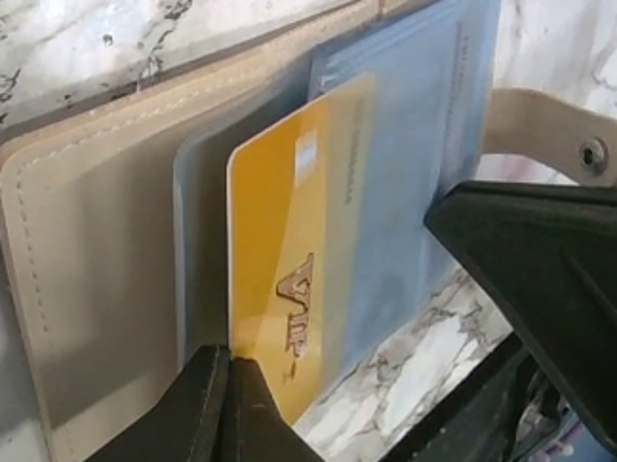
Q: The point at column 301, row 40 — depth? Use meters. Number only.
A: 0.155
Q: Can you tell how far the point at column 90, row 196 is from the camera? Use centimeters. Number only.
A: 12.3
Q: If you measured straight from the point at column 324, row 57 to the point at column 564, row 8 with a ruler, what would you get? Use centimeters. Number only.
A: 14.3
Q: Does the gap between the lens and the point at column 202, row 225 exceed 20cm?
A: No
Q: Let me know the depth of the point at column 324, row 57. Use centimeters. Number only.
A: 15.4
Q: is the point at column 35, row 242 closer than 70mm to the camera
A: No
